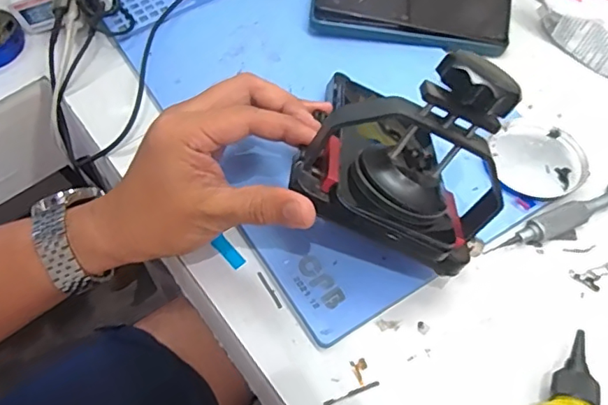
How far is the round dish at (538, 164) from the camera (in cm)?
37.0
